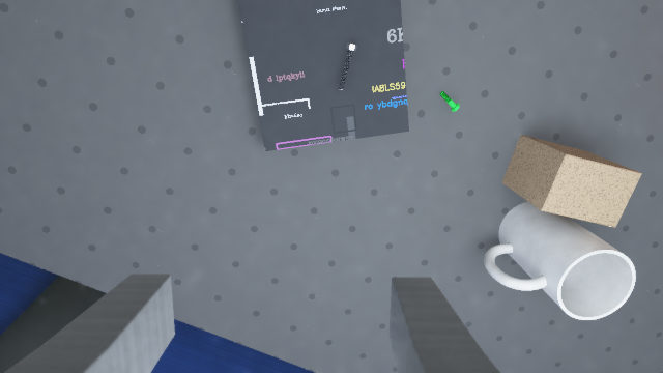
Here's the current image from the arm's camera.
[request] camera to the book at (314, 69) distance pls
Tell me briefly.
[reply] Somewhere near 375 mm.
[request] camera to the spot at (122, 152) distance pls
Tell me briefly.
[reply] Somewhere near 412 mm.
[request] camera to the bolt at (347, 62) distance pls
Tell me briefly.
[reply] Somewhere near 369 mm.
